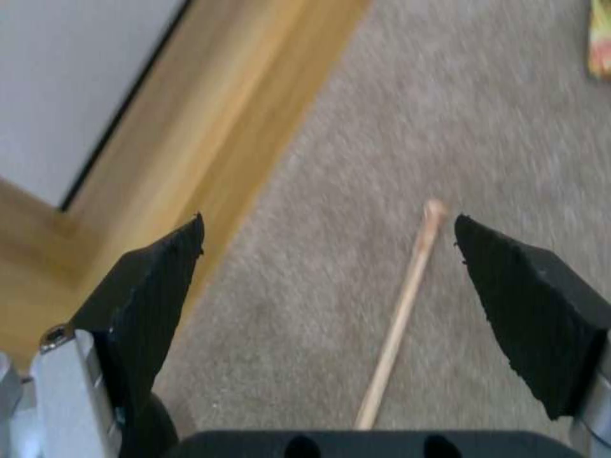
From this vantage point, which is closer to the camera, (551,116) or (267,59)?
(551,116)

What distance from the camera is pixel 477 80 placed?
34.3cm

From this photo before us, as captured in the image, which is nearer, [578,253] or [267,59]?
[578,253]

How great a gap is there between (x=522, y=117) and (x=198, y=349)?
446mm

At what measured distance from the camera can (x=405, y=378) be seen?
0.28 metres

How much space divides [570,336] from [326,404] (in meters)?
0.28

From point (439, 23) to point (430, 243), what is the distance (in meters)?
0.23

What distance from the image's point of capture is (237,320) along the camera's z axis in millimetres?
422

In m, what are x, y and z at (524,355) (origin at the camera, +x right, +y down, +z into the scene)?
(0.064, 0.028, 0.088)

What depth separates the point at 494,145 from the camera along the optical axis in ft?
1.01

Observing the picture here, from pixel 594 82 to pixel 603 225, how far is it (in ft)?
0.35

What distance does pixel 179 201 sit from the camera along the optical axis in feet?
1.34

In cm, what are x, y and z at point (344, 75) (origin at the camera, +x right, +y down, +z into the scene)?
(6.1, -17.0, 46.6)

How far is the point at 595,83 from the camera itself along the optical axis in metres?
0.28

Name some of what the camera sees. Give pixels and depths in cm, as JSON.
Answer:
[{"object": "stick", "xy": [398, 317], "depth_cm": 30.3}]

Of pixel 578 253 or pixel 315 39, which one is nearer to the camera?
pixel 578 253

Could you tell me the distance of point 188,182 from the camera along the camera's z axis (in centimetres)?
41.2

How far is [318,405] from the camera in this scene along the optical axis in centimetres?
32.5
